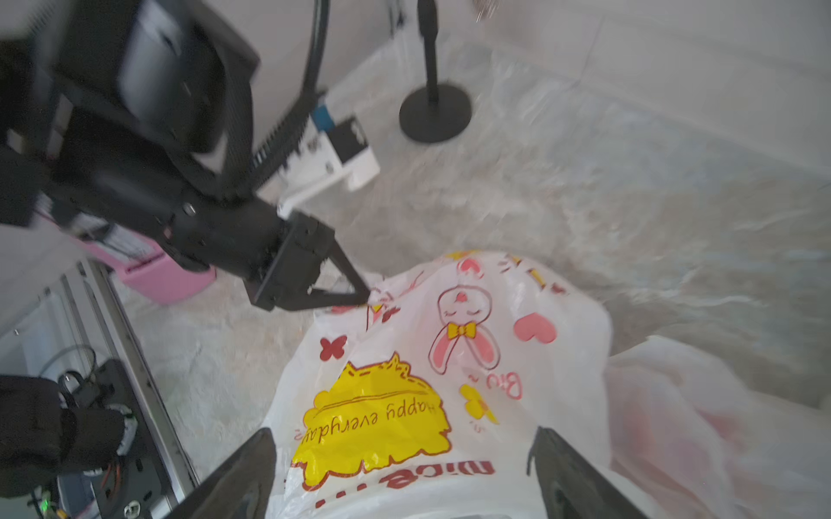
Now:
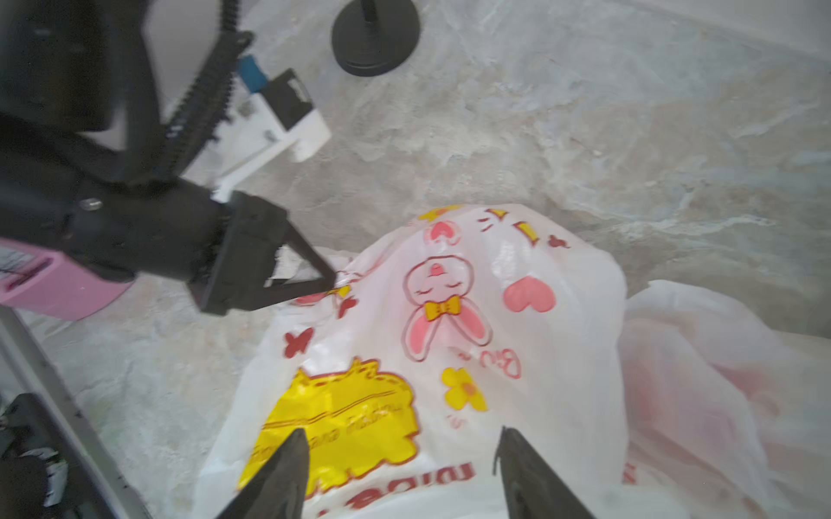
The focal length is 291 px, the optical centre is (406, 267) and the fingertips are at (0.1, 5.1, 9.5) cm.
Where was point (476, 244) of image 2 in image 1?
[496, 281]
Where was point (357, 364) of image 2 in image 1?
[396, 360]
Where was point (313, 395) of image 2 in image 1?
[358, 383]
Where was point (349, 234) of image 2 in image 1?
[396, 265]
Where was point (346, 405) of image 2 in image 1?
[387, 392]
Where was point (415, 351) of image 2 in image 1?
[437, 365]
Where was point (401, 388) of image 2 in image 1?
[430, 391]
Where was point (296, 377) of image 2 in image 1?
[345, 369]
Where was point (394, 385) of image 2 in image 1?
[423, 388]
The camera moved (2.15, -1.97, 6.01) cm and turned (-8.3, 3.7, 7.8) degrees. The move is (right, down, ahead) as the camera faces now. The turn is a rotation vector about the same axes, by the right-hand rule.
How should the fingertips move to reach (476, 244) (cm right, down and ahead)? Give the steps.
Same point in image 1: (496, 281)
Lens distortion: small, but non-square pixels can throw off triangulation
Estimated depth ~ 20.3 cm
Right of the camera = (x - centre x) * depth / focal length = (476 - 406) * 20.3 / 291 = 4.9 cm
Down from the camera = (y - centre y) * depth / focal length = (244 - 267) * 20.3 / 291 = -1.6 cm
From the fingertips = (right, down, depth) - fingertips = (4.9, -1.6, 20.3) - (0.1, 5.1, 9.5) = (4.8, -6.7, 10.8) cm
Between the fingers? no
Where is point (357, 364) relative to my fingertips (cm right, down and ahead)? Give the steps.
Same point in image 1: (396, 360)
Lens distortion: small
Without the rotation = (396, 360) rotated by (8.3, -3.7, -7.8) degrees = (387, 317)
Shift in y = 317 - 364 = -47 px
Pixels from centre = 317 - 267 = 50 px
Depth = (focal length * move down - pixels from centre * move ahead) / shift = (291 * (-1.97) - 50 * 6.01) / (-47) = (-573.27 - 300.5) / (-47) = -873.77 / (-47) = 18.6 cm
Right of the camera ~ -3.2 cm
Down from the camera ~ 5.7 cm
From the fingertips = (right, down, depth) - fingertips = (-3.2, 5.7, 18.6) - (0.1, 5.1, 9.5) = (-3.3, 0.6, 9.1) cm
Between the fingers? no
